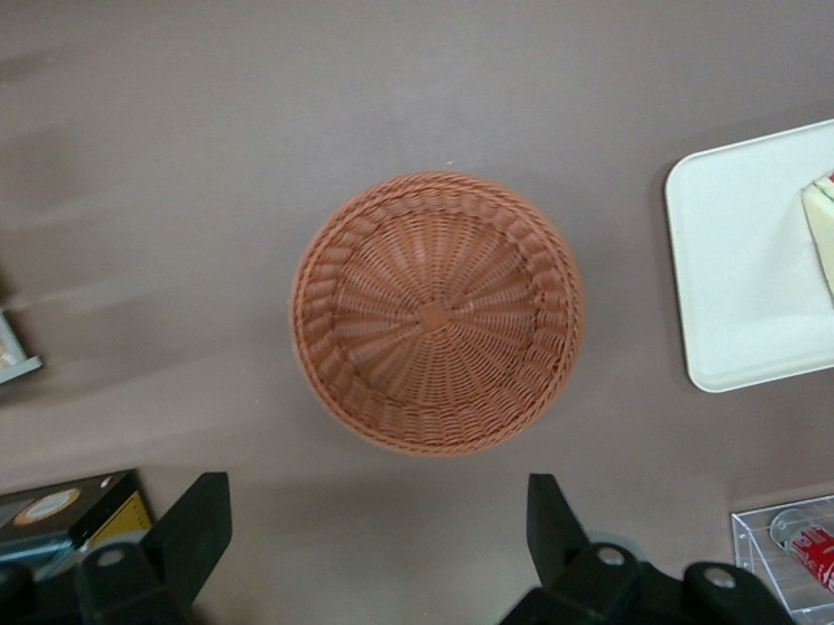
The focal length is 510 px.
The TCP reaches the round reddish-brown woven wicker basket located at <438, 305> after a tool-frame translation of 3.4 centimeters right, 0.3 centimeters up and 38.9 centimeters forward.
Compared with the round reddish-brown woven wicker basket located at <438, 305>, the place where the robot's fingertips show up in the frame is lower.
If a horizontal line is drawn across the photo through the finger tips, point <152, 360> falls above it.
